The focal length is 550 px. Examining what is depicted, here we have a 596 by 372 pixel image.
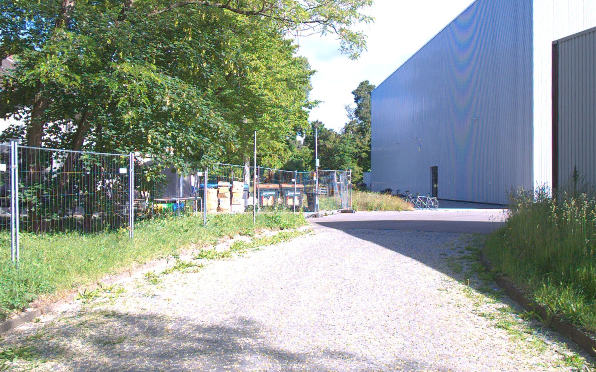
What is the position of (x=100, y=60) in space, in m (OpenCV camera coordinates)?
(-4.50, -2.73, 12.42)

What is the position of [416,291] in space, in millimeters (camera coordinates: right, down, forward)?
(1665, 1420, 7708)

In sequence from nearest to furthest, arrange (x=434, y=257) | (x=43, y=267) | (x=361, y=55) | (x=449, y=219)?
(x=43, y=267) → (x=434, y=257) → (x=361, y=55) → (x=449, y=219)

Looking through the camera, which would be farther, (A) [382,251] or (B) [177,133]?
(B) [177,133]

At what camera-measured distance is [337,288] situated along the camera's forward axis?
7.80 metres

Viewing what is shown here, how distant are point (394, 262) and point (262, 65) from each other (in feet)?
50.0

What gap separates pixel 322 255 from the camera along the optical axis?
37.4 feet

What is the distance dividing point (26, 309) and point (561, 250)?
736 cm

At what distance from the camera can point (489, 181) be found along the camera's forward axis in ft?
126

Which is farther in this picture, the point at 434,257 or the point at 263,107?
the point at 263,107

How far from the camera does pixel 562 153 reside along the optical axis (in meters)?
16.9

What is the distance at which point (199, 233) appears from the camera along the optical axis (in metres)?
13.0

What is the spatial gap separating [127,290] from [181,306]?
1445mm

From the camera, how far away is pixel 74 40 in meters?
11.6

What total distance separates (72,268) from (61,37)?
569cm

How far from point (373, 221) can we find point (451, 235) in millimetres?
5628

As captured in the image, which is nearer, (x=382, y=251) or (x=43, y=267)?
(x=43, y=267)

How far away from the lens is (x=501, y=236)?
40.1 feet

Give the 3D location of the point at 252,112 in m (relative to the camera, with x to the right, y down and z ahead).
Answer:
(-2.48, -3.82, 29.93)

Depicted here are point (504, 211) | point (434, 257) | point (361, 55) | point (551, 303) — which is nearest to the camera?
point (551, 303)

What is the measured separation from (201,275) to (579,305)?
18.3 ft

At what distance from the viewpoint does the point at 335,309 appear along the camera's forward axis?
6539 millimetres

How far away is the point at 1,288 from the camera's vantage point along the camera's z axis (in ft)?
21.6
